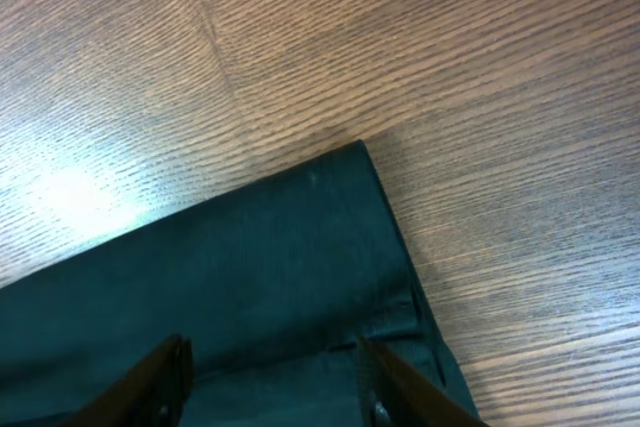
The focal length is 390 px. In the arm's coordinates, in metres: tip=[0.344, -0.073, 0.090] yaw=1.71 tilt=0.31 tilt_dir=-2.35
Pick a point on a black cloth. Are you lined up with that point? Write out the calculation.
Black cloth: at (268, 272)
Going straight down, the gripper lands at: (311, 247)
Gap right in the picture ≈ -0.021 m
Gap up in the picture ≈ -0.014 m
Picture right, in the arm's axes = (cos(yaw), sin(yaw)) = (cos(1.71), sin(1.71)) = (-0.139, 0.990)
Picture up, in the arm's axes = (-sin(yaw), cos(yaw)) = (-0.990, -0.139)
Move = gap right × picture right + gap up × picture up = -0.021 × (-0.139, 0.990) + (-0.014) × (-0.990, -0.139) = (0.017, -0.019) m
Goal = tip + move = (0.344, -0.073) + (0.017, -0.019) = (0.361, -0.092) m
Length of the move = √(0.017² + (-0.019)²) = 0.025 m
Lined up (within 0.02 m)? 0.025 ≥ 0.02, so no
